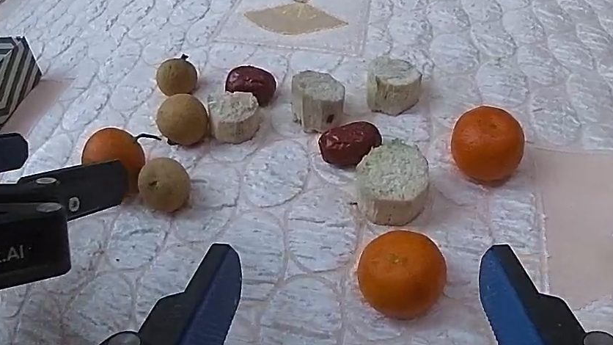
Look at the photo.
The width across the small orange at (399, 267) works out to 3.1 centimeters.
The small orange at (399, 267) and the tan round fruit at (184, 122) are 13.0 centimeters apart.
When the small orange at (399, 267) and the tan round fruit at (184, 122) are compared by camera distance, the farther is the tan round fruit.
